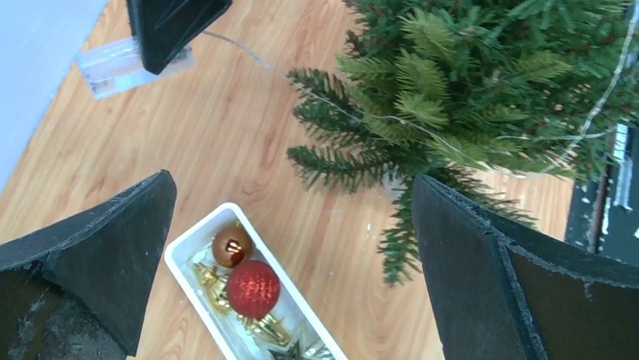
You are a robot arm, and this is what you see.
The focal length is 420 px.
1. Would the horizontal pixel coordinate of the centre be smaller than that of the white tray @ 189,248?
no
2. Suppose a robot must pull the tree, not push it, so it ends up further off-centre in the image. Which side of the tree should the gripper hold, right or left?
right
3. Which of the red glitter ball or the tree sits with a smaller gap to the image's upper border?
the tree
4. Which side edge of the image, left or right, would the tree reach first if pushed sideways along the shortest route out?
right
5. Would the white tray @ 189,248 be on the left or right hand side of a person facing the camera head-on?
right
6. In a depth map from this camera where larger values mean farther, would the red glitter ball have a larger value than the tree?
yes
